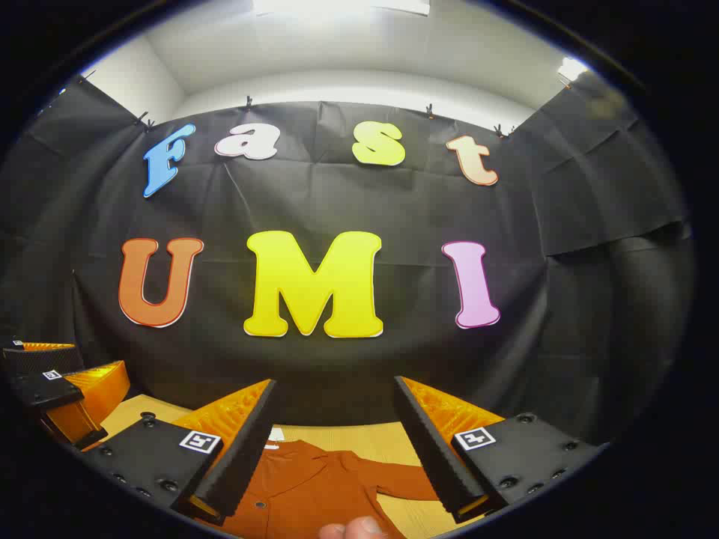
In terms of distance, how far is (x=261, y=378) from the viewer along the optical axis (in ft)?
1.782

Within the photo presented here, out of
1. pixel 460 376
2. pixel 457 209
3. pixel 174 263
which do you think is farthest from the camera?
pixel 457 209

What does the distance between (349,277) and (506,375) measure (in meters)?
0.702

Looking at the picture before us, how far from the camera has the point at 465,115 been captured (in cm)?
88.9

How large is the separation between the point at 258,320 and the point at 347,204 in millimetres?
447

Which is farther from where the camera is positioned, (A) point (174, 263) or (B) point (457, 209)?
(B) point (457, 209)

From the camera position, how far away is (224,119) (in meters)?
0.664

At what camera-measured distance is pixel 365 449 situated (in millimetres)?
456

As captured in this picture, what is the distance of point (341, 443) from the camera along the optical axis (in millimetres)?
485

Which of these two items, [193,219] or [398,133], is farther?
[398,133]

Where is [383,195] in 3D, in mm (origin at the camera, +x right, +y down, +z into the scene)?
(80, -262, 721)

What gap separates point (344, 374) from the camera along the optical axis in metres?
0.583

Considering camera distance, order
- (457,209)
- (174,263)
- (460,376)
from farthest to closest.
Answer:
(457,209) > (460,376) > (174,263)

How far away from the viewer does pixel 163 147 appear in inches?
23.28

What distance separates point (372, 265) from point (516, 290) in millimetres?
517

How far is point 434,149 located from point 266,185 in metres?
0.649

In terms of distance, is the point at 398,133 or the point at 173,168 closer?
the point at 173,168

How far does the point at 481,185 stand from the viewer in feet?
2.605

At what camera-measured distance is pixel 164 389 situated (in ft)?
1.554

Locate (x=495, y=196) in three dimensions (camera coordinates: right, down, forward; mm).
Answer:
(535, -321, 789)

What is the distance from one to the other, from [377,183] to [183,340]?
0.802 metres

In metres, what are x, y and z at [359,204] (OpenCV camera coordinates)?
(0.002, -0.219, 0.694)

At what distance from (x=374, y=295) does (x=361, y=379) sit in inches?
10.40
